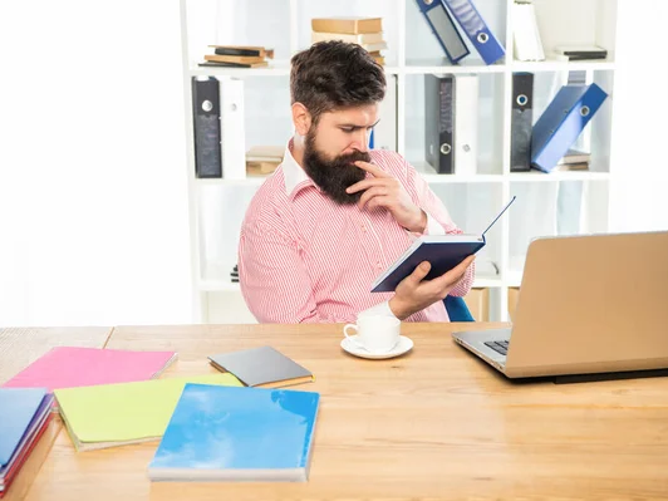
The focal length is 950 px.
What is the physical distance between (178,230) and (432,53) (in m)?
1.17

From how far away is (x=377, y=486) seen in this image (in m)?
1.28

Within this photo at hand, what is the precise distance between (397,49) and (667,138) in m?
1.12

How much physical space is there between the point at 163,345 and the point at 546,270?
77cm

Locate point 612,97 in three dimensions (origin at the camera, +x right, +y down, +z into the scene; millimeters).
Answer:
(970, -534, 3300)

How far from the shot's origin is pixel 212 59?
128 inches

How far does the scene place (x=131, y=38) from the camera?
3468mm

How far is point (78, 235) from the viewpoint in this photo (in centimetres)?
357

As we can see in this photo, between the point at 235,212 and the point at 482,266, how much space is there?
98 centimetres

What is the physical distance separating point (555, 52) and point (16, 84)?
6.44 feet

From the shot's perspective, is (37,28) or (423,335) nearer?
(423,335)

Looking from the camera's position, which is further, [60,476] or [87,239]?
[87,239]

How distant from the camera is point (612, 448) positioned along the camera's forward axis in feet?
4.53

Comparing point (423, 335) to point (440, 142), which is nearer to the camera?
point (423, 335)

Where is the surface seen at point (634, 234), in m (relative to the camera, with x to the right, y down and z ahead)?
(0.49, -0.03, 1.54)

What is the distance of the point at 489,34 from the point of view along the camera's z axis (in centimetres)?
321

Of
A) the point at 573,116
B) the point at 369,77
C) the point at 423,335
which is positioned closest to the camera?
the point at 423,335

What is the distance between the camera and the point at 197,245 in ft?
11.0

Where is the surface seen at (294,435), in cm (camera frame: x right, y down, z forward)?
(-6, 27, 139)

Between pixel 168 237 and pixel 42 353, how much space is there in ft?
5.75

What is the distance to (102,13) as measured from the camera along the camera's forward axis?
3.46 meters

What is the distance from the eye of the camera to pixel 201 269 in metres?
3.47

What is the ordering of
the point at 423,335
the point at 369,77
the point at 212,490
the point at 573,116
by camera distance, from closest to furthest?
the point at 212,490 < the point at 423,335 < the point at 369,77 < the point at 573,116
